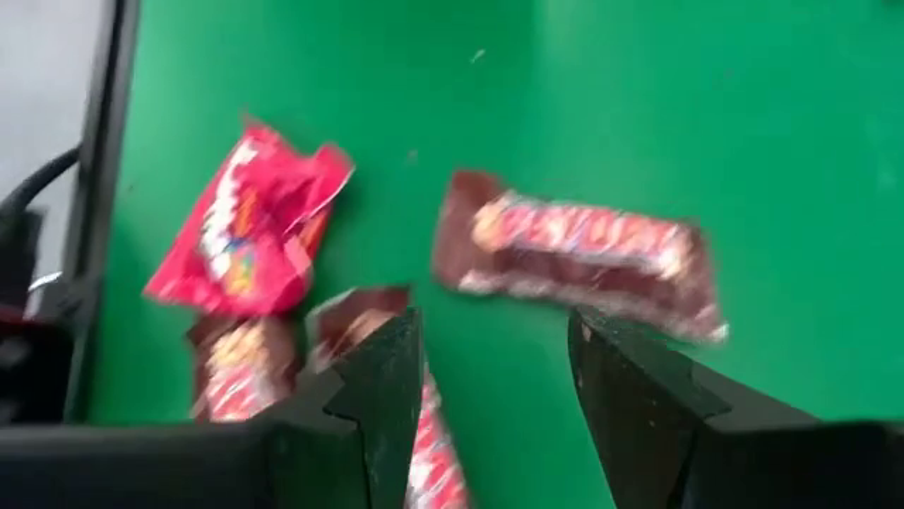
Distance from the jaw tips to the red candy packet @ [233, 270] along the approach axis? about 48 mm
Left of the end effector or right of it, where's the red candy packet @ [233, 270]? left
